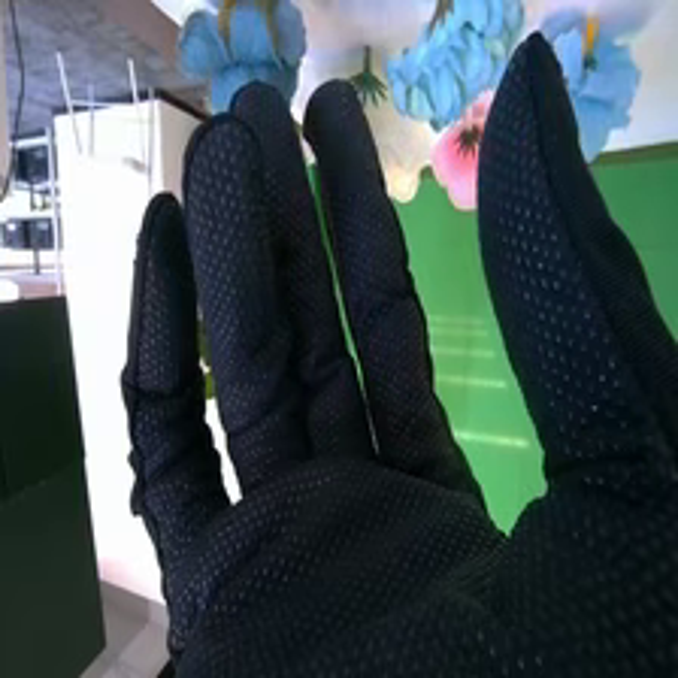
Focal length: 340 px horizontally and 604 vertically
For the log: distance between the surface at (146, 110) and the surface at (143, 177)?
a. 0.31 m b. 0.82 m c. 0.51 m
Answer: a. 0.31 m
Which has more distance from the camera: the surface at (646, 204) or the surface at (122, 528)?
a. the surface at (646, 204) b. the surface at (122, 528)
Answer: b. the surface at (122, 528)
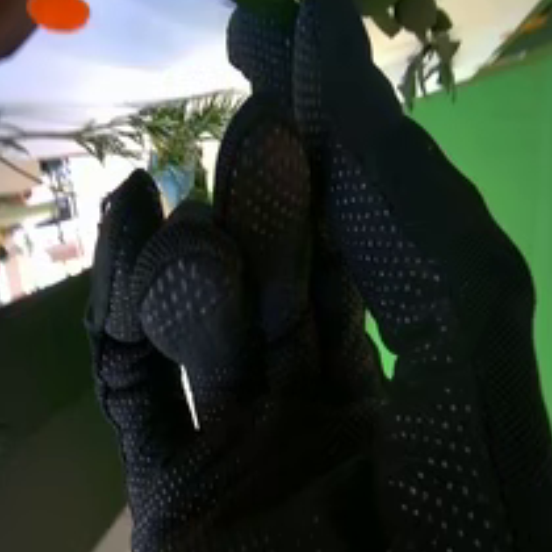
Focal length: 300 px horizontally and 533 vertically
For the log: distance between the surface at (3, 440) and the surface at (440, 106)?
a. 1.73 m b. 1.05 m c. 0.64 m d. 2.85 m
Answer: b. 1.05 m
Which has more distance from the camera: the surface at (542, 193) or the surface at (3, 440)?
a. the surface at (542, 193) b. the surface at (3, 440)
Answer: a. the surface at (542, 193)
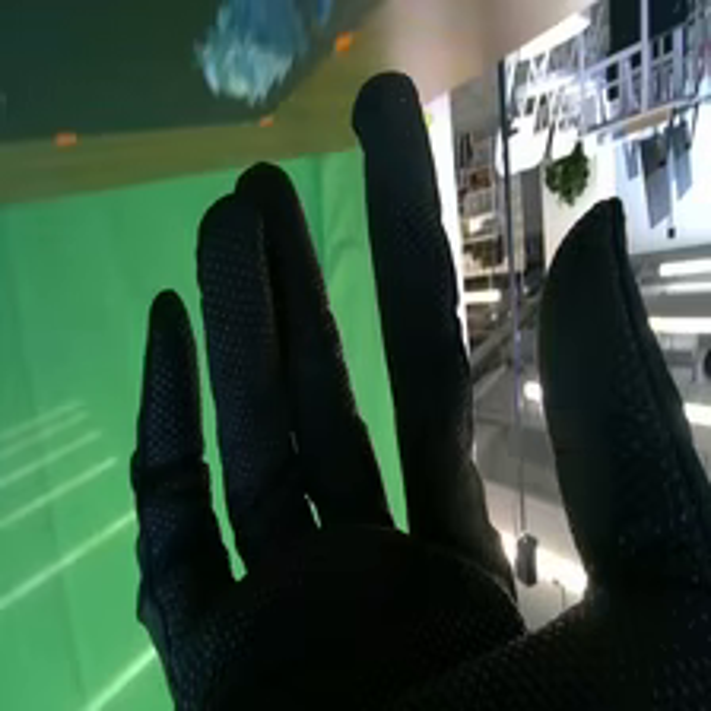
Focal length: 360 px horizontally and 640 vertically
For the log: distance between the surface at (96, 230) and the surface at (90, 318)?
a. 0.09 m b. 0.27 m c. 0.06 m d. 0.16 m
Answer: a. 0.09 m
